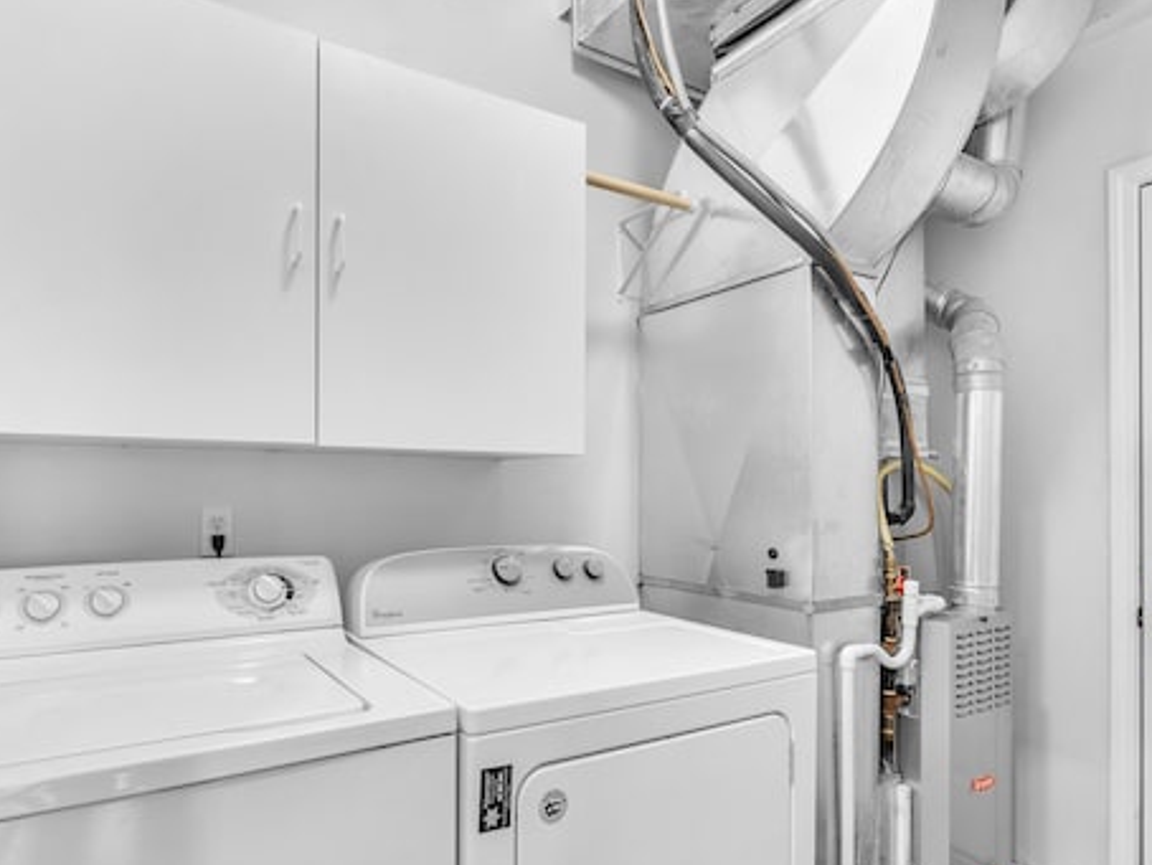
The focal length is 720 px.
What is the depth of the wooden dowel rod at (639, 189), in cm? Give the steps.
Edge pixels: (585, 178), (693, 206)
Real span ≈ 31.2 cm
Span in pixels = √((693 - 585)² + (206 - 178)²) = 112 px
Depth = focal length × real span / span in pixels = 720 × 31.2 / 112 = 200.6 cm
